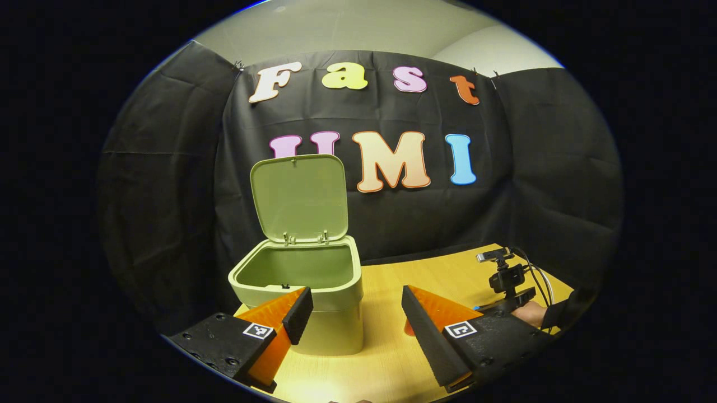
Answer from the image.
- Distance from camera: which is greater, pixel column 355, row 303 or pixel column 480, row 210? Answer in a sentence.
- Pixel column 480, row 210 is the farther one.
- What depth would a depth sensor at the camera report for pixel column 465, row 92? [cm] Tell me briefly.
- Maybe 64.0 cm.
- Can you tell if pixel column 257, row 240 is more than 60 cm away from the camera?
- Yes.
- Tell me the distance from the camera to pixel column 366, row 95. [cm] Answer in a sentence.
- The camera is 66.1 cm from pixel column 366, row 95.
- Could you estimate how far pixel column 450, row 98 is from the camera? [cm] Tell me briefly.
- About 65.9 cm.
- Tell me the distance from the viewpoint to pixel column 250, row 98. [cm] Tell me briefly.
- Depth: 60.5 cm.
- how far is pixel column 355, row 303 from pixel column 450, row 98 in real life
[cm] Tell me briefly.
- 100.7 cm
